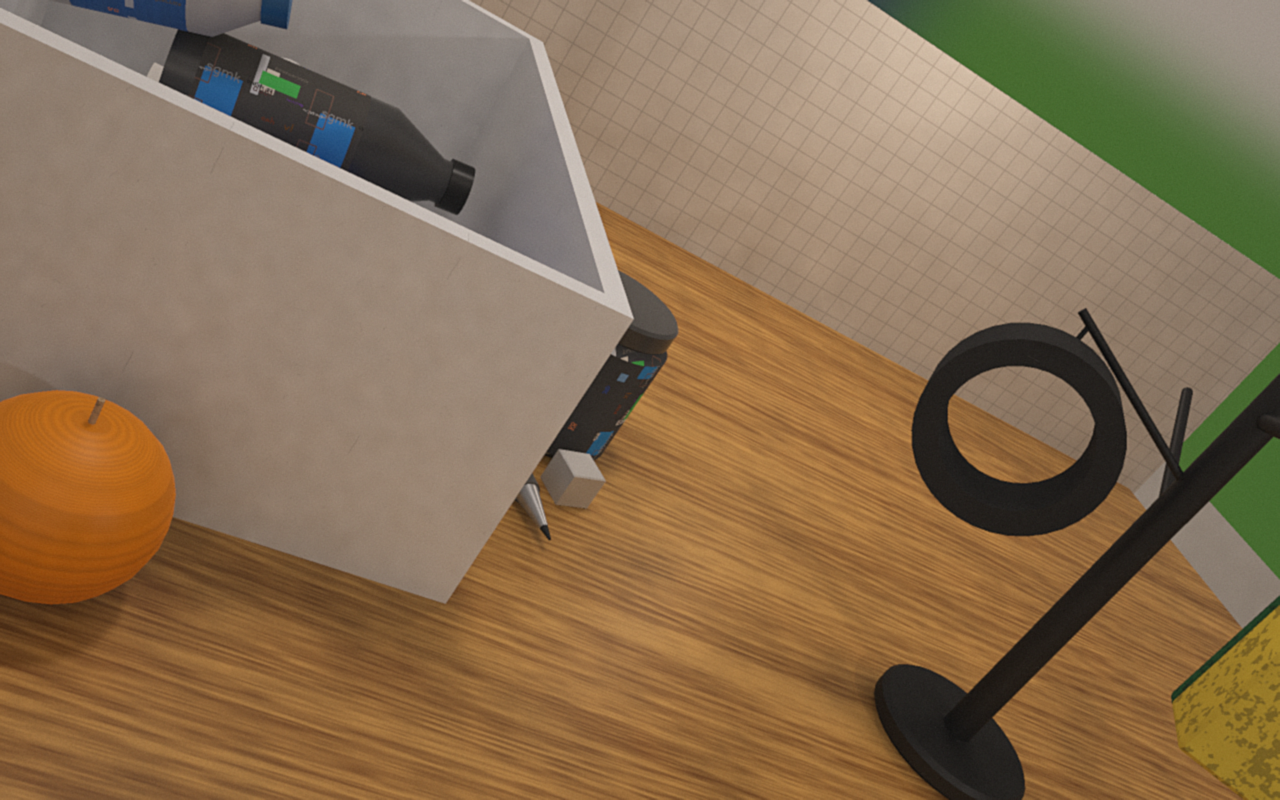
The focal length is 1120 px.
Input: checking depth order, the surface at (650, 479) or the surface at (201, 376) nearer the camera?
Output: The surface at (201, 376).
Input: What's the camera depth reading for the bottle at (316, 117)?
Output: 60 cm.
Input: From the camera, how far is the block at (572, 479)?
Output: 64 cm.
